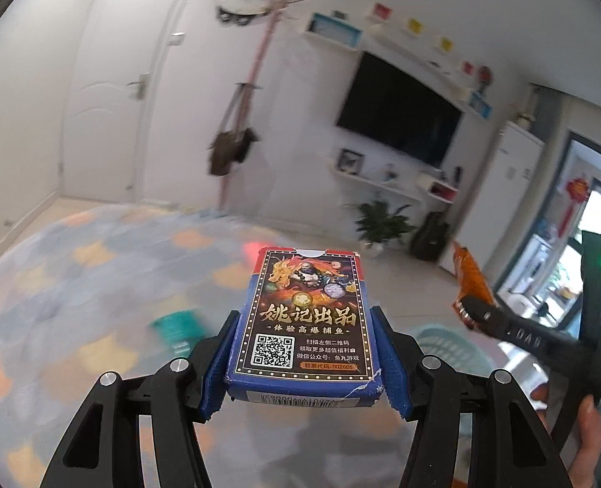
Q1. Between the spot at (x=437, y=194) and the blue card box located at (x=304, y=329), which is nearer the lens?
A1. the blue card box located at (x=304, y=329)

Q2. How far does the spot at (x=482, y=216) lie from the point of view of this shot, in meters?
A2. 2.02 m

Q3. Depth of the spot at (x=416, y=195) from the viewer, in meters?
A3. 2.15 m

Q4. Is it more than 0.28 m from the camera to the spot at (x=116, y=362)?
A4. no

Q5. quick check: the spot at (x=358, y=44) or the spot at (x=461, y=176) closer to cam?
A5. the spot at (x=358, y=44)

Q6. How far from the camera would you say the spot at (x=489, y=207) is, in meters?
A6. 1.96 m

